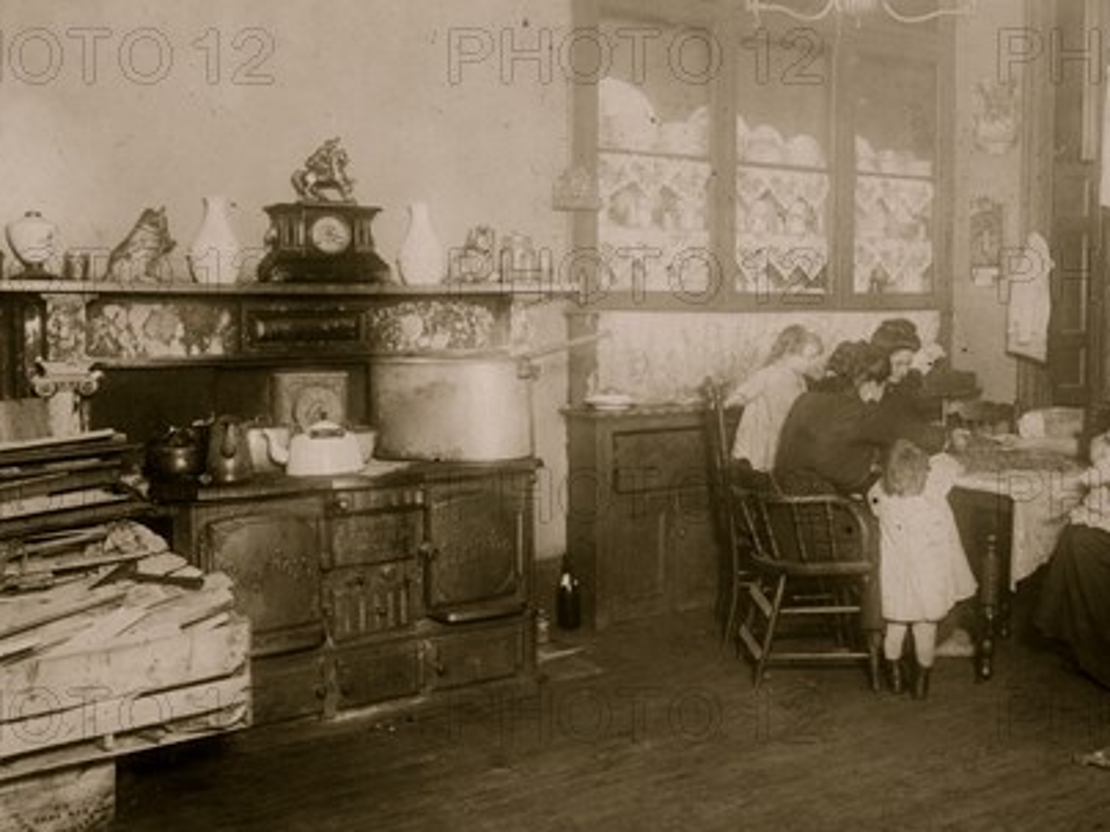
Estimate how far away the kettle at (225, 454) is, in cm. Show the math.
Edges: (227, 417), (227, 483)
Physical size ≈ 22.4 cm
Size in pixels = 483 - 417 = 66 px
Focal length ≈ 1210 px
Distance from the camera = focal length * physical size / size in pixels = 1210 * 22.4 / 66 = 410.7 cm
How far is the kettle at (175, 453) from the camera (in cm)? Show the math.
Edges: (144, 453), (205, 453)
Physical size ≈ 20.3 cm
Size in pixels = 205 - 144 = 61 px
Distance from the camera = focal length * physical size / size in pixels = 1210 * 20.3 / 61 = 402.7 cm
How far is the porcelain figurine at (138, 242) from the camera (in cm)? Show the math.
Edges: (164, 208), (110, 279)
Physical size ≈ 32.2 cm
Size in pixels = sqrt((164 - 110)^2 + (279 - 208)^2) = 89 px
Distance from the camera = focal length * physical size / size in pixels = 1210 * 32.2 / 89 = 437.8 cm
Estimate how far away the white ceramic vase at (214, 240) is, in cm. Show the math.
Edges: (214, 195), (214, 285)
Physical size ≈ 33.5 cm
Size in pixels = 285 - 195 = 90 px
Distance from the camera = focal length * physical size / size in pixels = 1210 * 33.5 / 90 = 450.4 cm
